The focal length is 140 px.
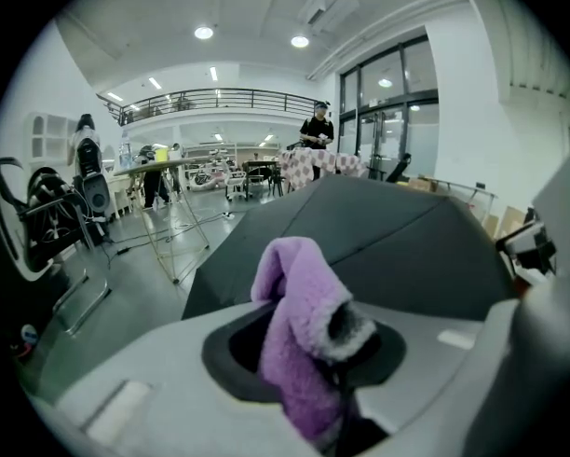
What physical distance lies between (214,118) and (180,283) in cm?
529.1

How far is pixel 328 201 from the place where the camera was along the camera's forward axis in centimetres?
24.5

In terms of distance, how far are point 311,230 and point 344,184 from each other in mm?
132

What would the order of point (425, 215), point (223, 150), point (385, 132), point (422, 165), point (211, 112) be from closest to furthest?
point (425, 215)
point (422, 165)
point (385, 132)
point (211, 112)
point (223, 150)

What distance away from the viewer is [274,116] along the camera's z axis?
426.8 centimetres

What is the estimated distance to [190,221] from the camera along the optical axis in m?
1.658

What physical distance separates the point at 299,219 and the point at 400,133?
423.0 cm

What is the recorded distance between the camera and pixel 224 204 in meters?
2.361

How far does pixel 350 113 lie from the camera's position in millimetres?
3567

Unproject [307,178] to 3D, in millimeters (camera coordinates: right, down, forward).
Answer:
(191, -428, 1152)

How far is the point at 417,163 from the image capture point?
2263mm

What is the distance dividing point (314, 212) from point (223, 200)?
2.802 metres

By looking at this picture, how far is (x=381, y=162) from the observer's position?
3191 mm

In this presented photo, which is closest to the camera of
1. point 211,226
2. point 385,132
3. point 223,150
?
point 211,226

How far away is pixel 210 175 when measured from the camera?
14.385 ft

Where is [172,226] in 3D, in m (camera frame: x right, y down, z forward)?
(-1.412, -0.029, 1.535)

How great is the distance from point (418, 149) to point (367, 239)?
13.039 ft

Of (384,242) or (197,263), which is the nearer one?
(384,242)

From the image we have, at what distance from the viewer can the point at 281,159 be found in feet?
4.622

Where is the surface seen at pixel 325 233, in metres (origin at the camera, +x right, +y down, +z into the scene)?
(0.058, 0.007, 0.196)

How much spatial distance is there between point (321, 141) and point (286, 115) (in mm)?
3675

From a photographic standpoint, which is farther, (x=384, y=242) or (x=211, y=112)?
(x=211, y=112)

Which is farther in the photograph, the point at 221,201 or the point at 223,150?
the point at 223,150
